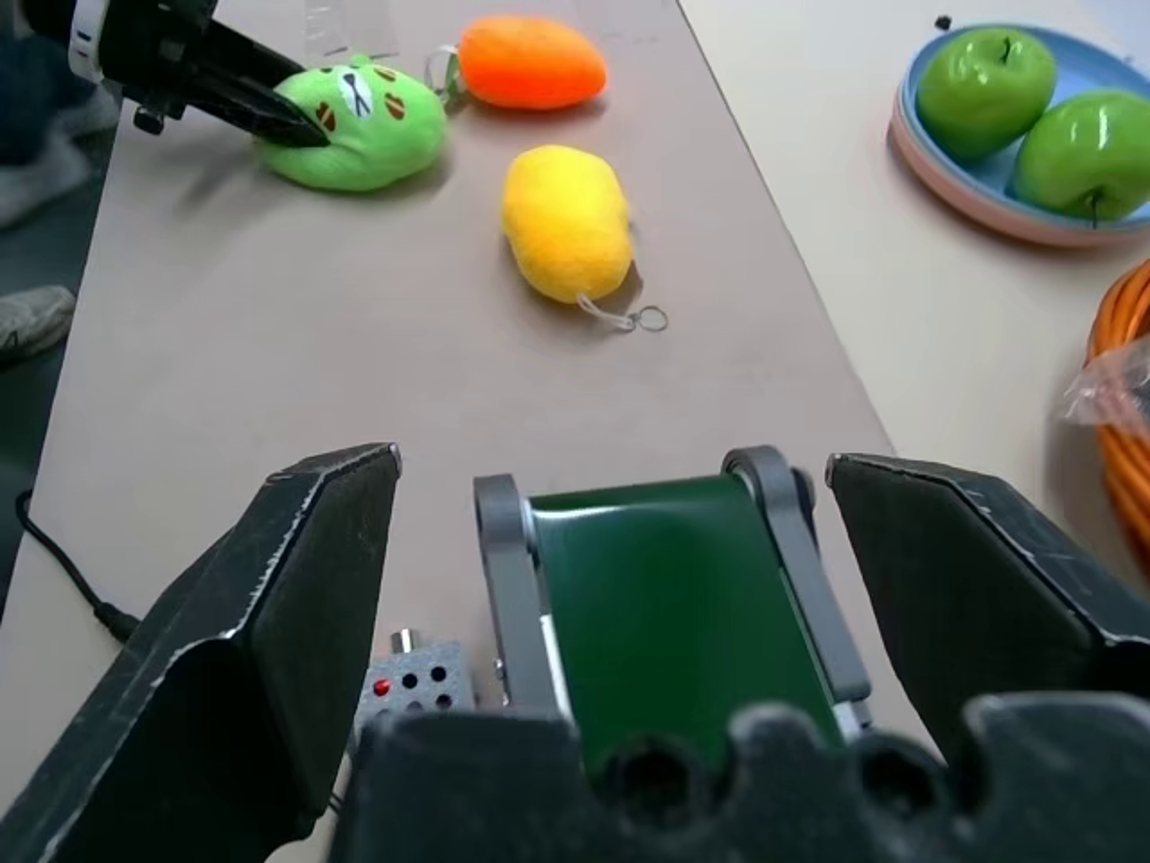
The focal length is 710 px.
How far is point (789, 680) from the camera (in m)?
0.227
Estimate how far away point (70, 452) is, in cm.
30.4
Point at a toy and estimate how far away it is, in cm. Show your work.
Pixel: (385, 124)
Endpoints: (303, 109), (435, 158)
Size in the image = √((435 - 303)² + (158 - 109)²) = 141 px
Physical size ≈ 7.3 cm
Distance from the camera = focal length × physical size / size in the image = 710 × 7.3 / 141 = 36.8 cm
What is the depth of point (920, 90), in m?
0.441
